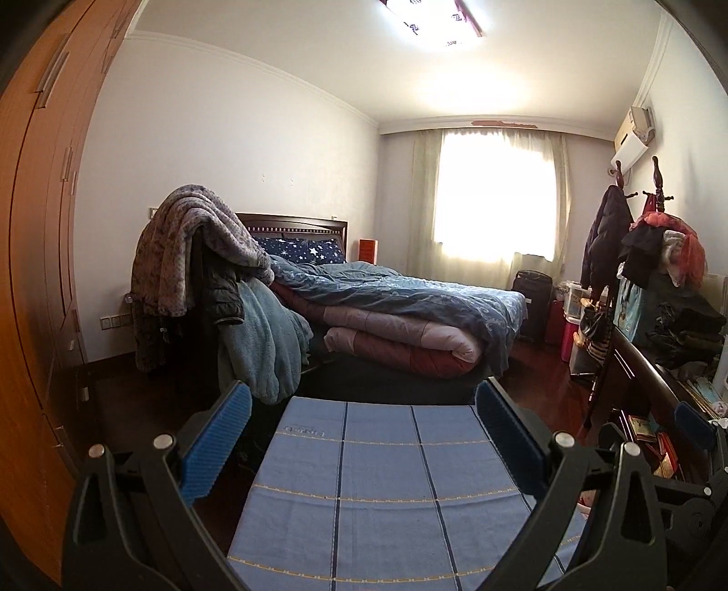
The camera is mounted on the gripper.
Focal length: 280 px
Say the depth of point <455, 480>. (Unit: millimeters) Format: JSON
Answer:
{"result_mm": 418}
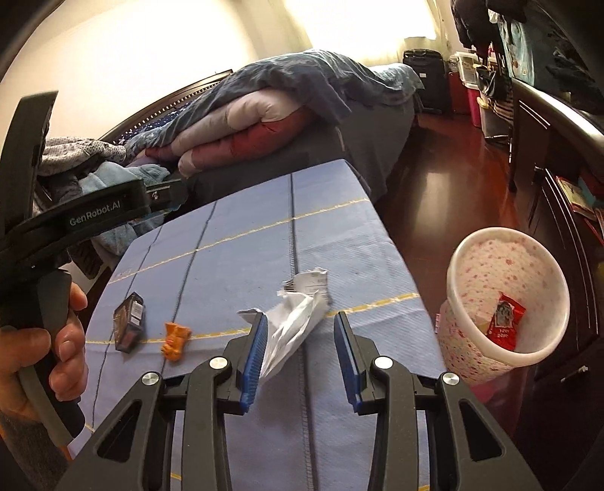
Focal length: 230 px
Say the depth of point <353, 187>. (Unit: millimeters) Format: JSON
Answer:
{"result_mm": 319}
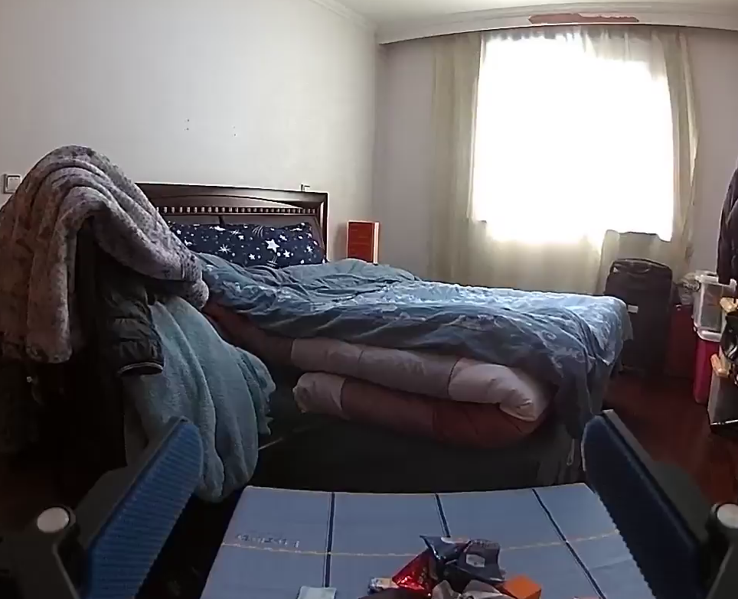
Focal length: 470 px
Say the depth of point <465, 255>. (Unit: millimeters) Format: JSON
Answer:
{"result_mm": 3523}
